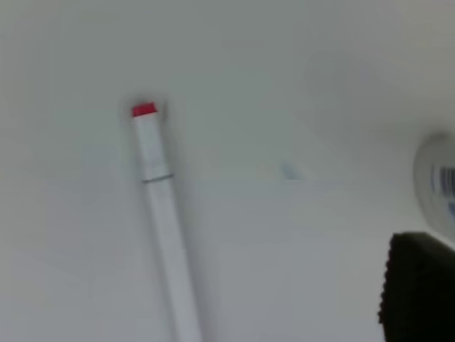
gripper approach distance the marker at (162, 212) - 186 mm.
